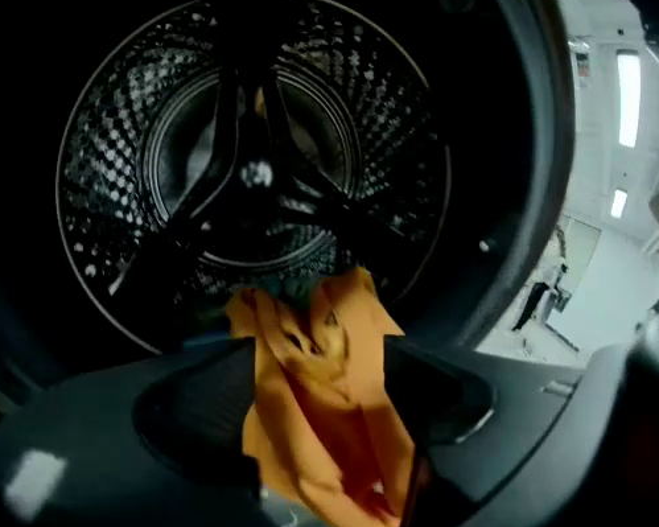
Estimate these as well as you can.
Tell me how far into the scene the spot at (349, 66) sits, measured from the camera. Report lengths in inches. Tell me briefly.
The distance between the lens and the spot at (349, 66) is 9.9in.
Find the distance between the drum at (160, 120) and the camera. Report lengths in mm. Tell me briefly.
The estimated depth of the drum at (160, 120) from the camera is 271mm.
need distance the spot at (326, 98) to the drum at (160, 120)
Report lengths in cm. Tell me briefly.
As the crow flies, the spot at (326, 98) to the drum at (160, 120) is 37.4cm.
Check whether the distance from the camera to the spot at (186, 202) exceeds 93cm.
No
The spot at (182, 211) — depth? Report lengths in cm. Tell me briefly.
From where the picture was taken, the spot at (182, 211) is about 38.9cm away.
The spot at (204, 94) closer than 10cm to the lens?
No
